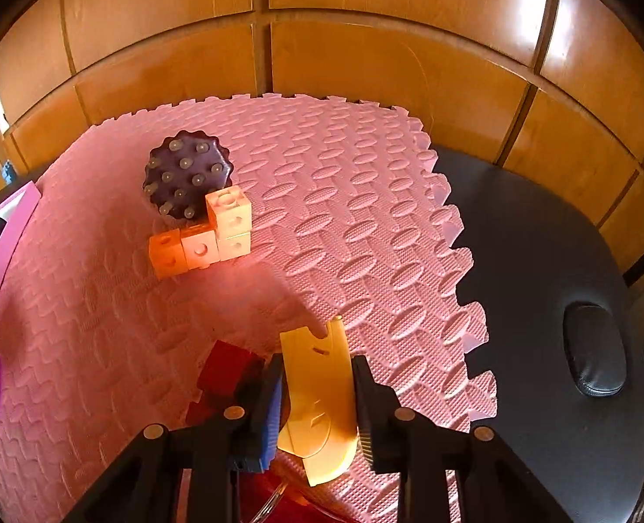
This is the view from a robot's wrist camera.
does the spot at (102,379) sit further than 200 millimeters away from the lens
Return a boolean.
false
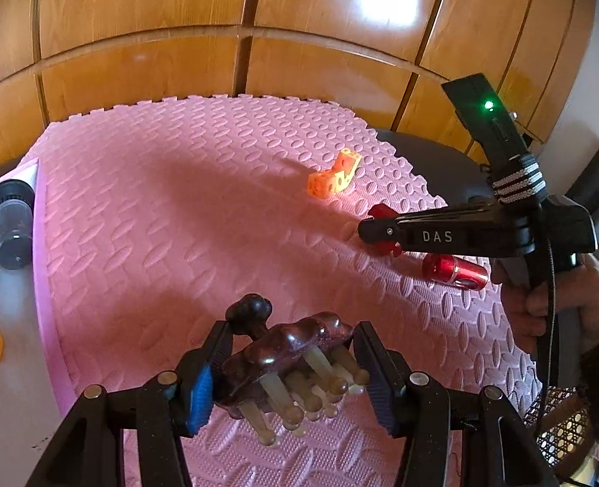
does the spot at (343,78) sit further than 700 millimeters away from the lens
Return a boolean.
false
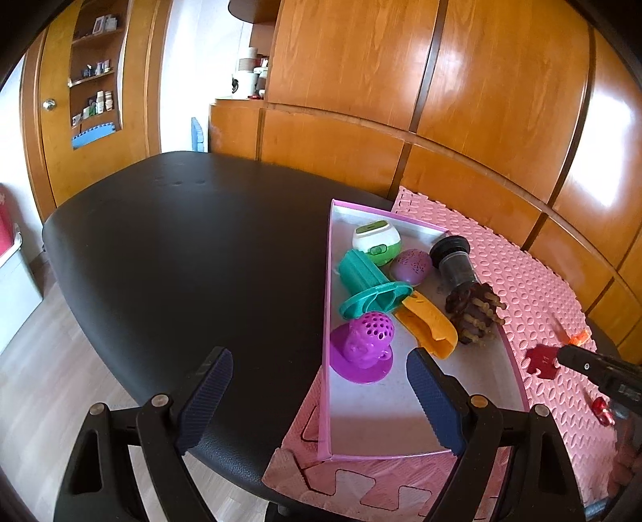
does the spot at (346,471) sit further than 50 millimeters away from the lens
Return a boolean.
true
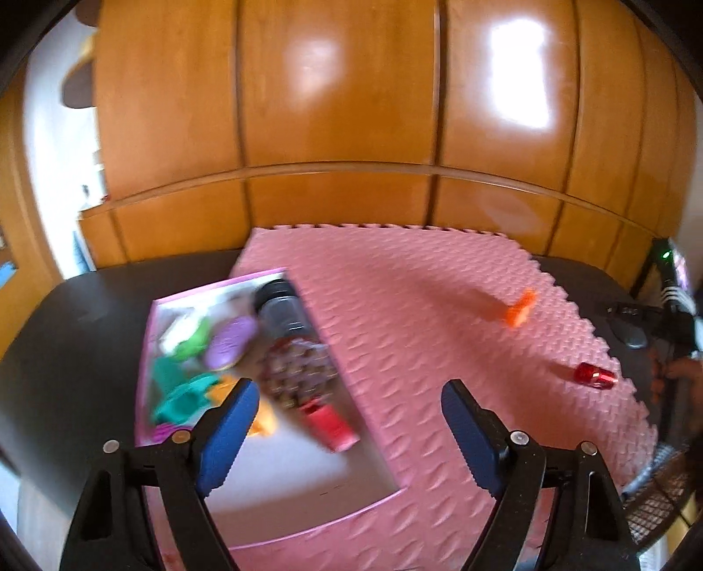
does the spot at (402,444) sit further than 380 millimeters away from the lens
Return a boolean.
false
